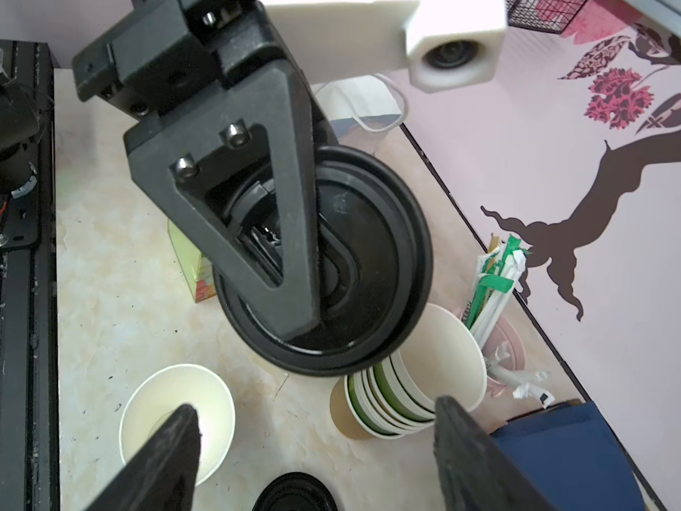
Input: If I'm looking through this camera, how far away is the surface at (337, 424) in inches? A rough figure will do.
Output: 17 inches or so.
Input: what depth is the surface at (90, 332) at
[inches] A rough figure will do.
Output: Somewhere near 15 inches.
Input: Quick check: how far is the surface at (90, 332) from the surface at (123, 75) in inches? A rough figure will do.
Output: About 15 inches, straight-line.
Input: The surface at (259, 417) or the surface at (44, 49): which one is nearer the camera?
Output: The surface at (259, 417) is in front.
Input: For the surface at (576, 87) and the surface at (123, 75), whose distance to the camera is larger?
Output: The more distant is the surface at (576, 87).
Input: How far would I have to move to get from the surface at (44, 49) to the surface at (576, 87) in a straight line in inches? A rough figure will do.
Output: My estimate is 36 inches.
